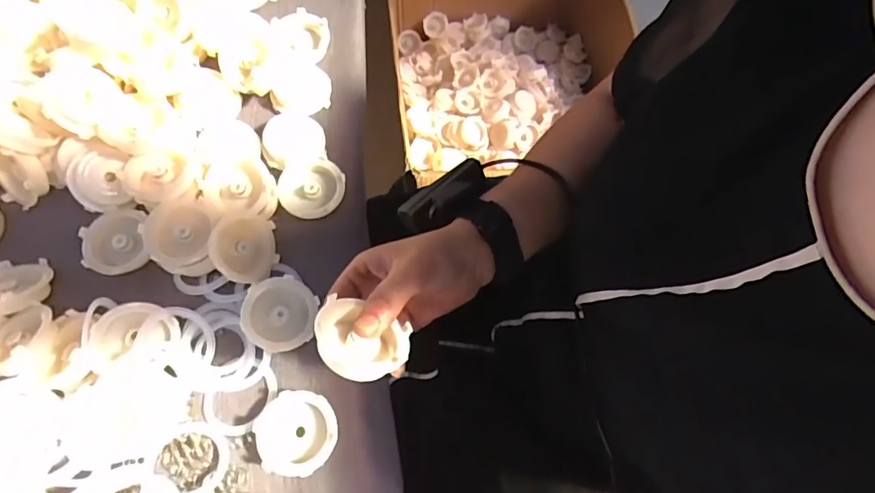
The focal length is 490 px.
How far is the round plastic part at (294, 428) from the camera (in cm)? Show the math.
Edge pixels: (296, 390), (296, 477)
Physical span ≈ 6.2 cm
Span in the image = 477 − 390 = 87 px
Depth = focal length × physical span ÷ span in the image = 490 × 6.2 ÷ 87 = 34.9 cm
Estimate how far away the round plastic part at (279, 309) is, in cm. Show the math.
Edge pixels: (240, 312), (317, 312)
Physical span ≈ 5.7 cm
Span in the image = 317 − 240 = 77 px
Depth = focal length × physical span ÷ span in the image = 490 × 5.7 ÷ 77 = 36.3 cm
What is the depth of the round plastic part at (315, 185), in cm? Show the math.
Edge pixels: (276, 188), (345, 187)
Physical span ≈ 5.8 cm
Span in the image = √((345 − 276)² + (188 − 187)²) = 69 px
Depth = focal length × physical span ÷ span in the image = 490 × 5.8 ÷ 69 = 41.2 cm
